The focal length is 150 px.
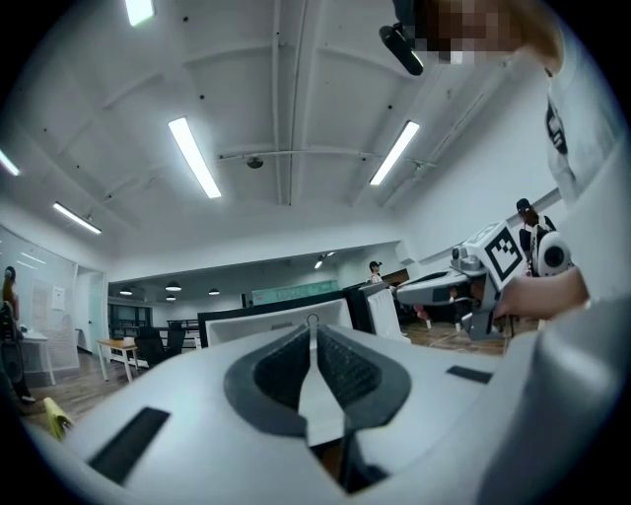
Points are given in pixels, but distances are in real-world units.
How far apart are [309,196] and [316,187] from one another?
0.297 meters

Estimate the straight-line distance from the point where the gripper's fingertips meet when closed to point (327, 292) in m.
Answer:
0.298

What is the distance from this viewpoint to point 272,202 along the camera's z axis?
3.311 metres

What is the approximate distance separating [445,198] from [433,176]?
577 mm

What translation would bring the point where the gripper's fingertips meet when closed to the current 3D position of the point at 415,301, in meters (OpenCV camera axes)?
(0.133, 0.018, 0.072)

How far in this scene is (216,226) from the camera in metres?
2.937

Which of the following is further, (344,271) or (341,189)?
(344,271)

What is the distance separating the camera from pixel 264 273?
4.631m

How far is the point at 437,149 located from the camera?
81.54 inches

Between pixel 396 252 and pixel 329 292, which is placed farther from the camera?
pixel 396 252

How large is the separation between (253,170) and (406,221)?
12.624ft

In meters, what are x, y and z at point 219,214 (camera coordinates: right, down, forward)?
(-2.191, -0.836, 2.998)

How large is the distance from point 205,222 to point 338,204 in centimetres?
318.5

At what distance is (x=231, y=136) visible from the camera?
176.1cm

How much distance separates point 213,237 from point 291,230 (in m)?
1.741

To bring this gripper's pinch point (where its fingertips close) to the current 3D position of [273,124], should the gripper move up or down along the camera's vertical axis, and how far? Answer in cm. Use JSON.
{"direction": "up", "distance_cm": 176.5}

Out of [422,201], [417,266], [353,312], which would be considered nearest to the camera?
[353,312]

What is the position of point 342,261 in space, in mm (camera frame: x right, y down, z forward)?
(907, 362, 4950)

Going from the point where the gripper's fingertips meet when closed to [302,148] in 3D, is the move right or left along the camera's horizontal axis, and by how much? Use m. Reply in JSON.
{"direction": "left", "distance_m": 0.215}

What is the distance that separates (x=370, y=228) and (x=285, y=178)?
2.321 metres

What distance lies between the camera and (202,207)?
294.4 cm

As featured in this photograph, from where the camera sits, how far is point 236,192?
2795 millimetres

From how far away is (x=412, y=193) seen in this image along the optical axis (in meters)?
3.220

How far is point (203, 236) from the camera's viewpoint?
2842 millimetres

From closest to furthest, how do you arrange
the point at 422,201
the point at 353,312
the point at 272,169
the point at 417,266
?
the point at 353,312
the point at 272,169
the point at 422,201
the point at 417,266

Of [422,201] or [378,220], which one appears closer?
[422,201]

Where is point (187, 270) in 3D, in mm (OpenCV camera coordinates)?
(-2752, 423, 2615)
